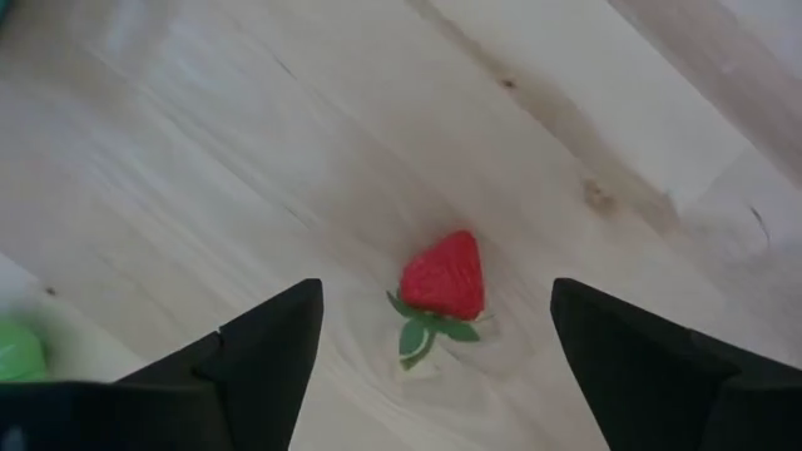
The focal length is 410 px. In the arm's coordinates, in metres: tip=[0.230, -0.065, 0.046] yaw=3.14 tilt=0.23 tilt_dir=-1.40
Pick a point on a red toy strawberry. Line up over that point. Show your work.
Red toy strawberry: pixel (441, 293)
Spot straight below the gripper: (437, 271)
Gap right in the picture ≈ 0.001 m
Gap up in the picture ≈ -0.007 m
Picture right, in the arm's axes = (cos(yaw), sin(yaw)) = (cos(3.14), sin(3.14)) = (-1.000, 0.002)
Picture up, in the arm's axes = (-sin(yaw), cos(yaw)) = (-0.002, -1.000)
Move = gap right × picture right + gap up × picture up = 0.001 × (-1.000, 0.002) + (-0.007) × (-0.002, -1.000) = (-0.001, 0.007) m
Goal = tip + move = (0.230, -0.065) + (-0.001, 0.007) = (0.229, -0.058) m
Distance to move = √((-0.001)² + 0.007²) = 0.007 m
Lined up already (within 0.02 m)? 0.007 < 0.02, so yes
